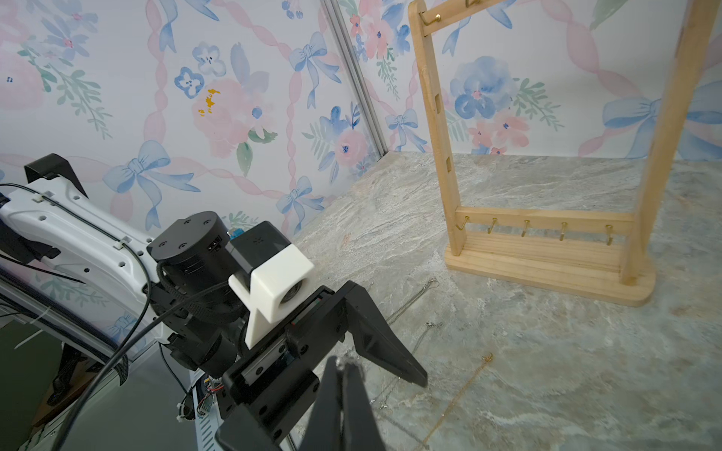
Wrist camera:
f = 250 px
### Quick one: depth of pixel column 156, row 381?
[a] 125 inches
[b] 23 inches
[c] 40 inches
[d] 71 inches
[b] 23 inches

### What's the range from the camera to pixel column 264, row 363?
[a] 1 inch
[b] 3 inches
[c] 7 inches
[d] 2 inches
[c] 7 inches

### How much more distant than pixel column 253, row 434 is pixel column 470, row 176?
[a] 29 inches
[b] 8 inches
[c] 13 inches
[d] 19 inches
[d] 19 inches

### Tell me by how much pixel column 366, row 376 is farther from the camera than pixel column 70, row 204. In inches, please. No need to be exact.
5 inches

